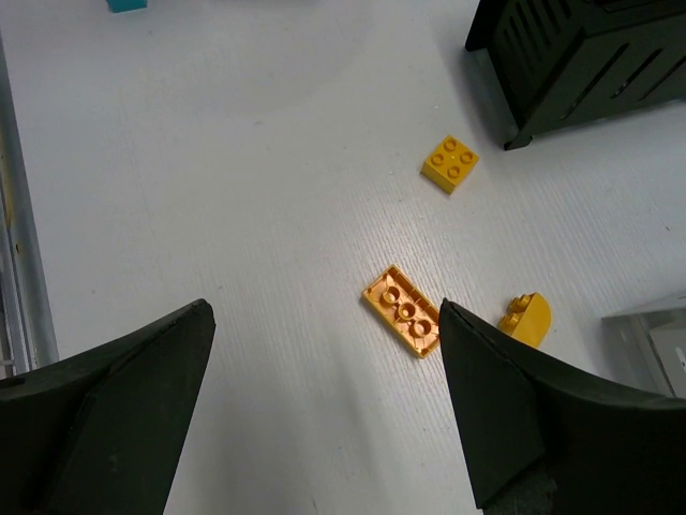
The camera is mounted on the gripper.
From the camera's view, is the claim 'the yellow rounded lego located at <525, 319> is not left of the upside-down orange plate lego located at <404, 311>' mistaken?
no
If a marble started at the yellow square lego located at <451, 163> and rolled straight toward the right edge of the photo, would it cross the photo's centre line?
no
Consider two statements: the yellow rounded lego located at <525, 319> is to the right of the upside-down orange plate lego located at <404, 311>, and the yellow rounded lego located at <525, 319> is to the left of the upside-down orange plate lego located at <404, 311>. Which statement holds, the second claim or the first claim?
the first claim
